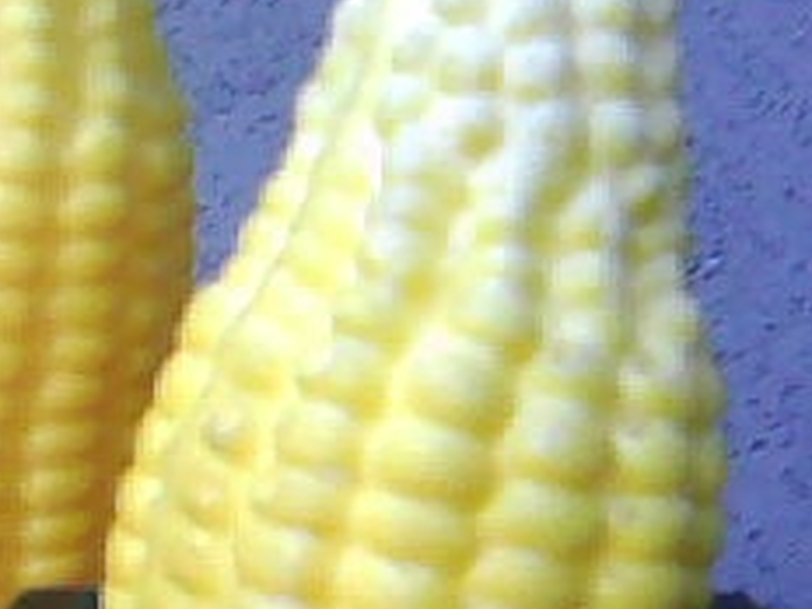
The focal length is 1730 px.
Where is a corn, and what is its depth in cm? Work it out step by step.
Position in the image: (418, 516)
Endpoints: (134, 458), (719, 519)
Size in pixels = √((719 - 134)² + (519 - 458)²) = 588 px
True size ≈ 3.3 cm
Depth = focal length × true size / size in pixels = 1730 × 3.3 / 588 = 9.7 cm
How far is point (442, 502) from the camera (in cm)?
8.9
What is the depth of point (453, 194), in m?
0.091
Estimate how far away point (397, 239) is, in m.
0.091
